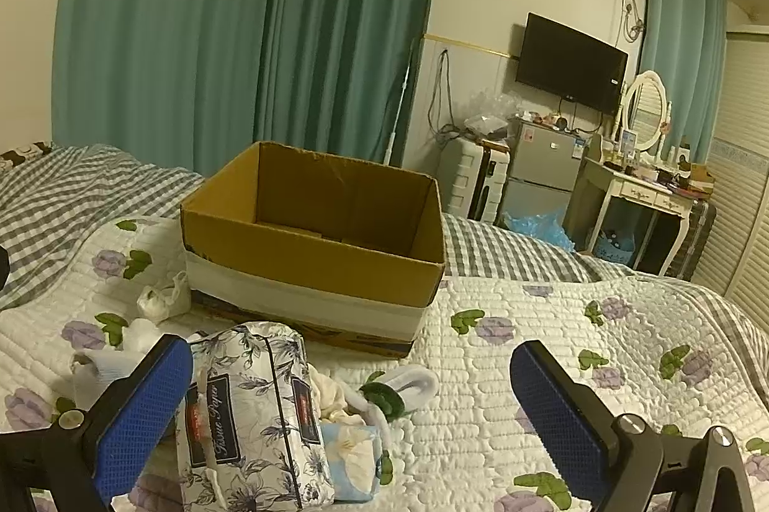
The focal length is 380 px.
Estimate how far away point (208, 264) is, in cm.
31.4
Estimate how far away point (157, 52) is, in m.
1.104
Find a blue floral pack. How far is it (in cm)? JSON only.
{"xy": [251, 454], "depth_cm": 17.0}
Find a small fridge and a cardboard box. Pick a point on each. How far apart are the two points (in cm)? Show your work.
Small fridge: pixel (544, 167), depth ≈ 178.5 cm
Cardboard box: pixel (327, 245), depth ≈ 28.8 cm
Offset across the image ≈ 106.3 cm
Depth offset = 178.5 - 28.8 = 149.7 cm
Straight-line distance = √(offset across the image² + depth offset²) = √(106.3² + 149.7²) = 183.6 cm
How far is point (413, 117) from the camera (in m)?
2.173
